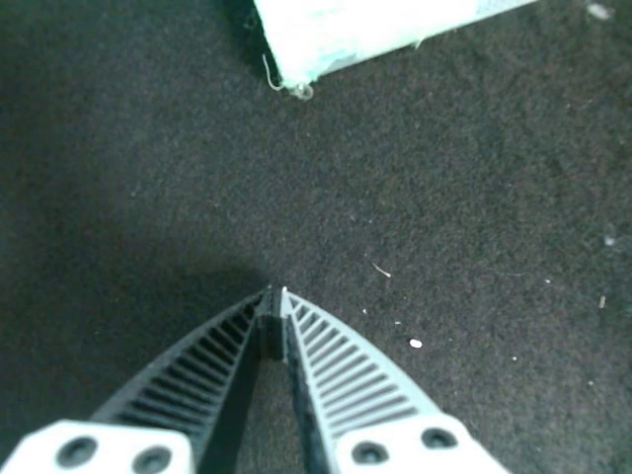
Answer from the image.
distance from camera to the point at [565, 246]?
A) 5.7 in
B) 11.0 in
A) 5.7 in
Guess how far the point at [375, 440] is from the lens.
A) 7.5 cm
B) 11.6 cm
A) 7.5 cm
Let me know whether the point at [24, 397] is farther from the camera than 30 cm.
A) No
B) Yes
A) No
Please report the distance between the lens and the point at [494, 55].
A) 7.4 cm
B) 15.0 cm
B) 15.0 cm
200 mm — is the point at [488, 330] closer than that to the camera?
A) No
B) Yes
B) Yes
